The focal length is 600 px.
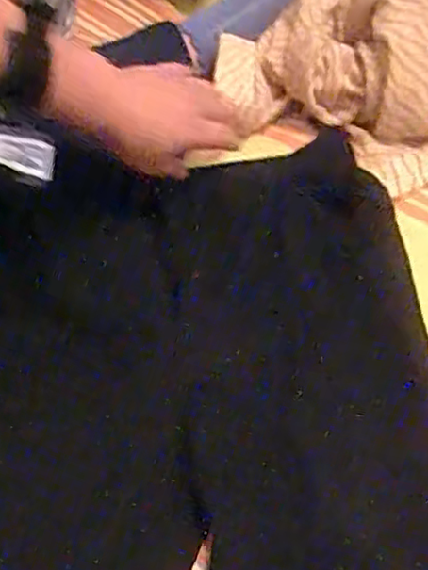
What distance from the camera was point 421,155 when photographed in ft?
2.08

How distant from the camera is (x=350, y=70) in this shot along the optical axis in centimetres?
63.2

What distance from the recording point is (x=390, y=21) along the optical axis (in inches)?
24.46

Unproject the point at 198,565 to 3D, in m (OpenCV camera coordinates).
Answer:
(-0.011, 0.209, 0.407)

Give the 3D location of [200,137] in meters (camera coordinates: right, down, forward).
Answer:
(-0.016, -0.111, 0.548)

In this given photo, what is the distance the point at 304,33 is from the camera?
0.65 meters

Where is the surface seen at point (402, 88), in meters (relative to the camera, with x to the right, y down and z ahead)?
(0.161, -0.159, 0.621)

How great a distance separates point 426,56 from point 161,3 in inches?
12.29

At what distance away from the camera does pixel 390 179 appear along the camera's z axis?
633 mm

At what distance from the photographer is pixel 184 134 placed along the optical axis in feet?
1.77

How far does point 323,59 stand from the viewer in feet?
2.08

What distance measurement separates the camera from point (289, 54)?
65.6 cm

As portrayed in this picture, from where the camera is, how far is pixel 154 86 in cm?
52.4
